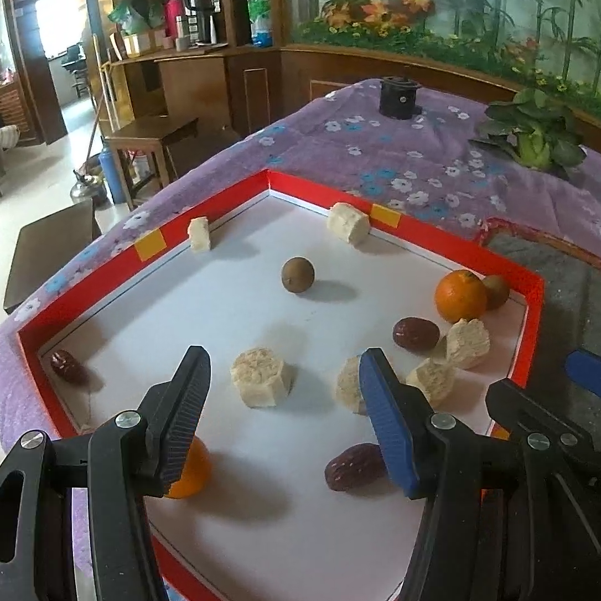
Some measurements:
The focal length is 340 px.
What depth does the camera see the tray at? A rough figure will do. approx. 11 cm
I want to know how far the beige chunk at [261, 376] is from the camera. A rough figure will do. approx. 16 cm
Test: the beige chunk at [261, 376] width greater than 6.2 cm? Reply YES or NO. NO
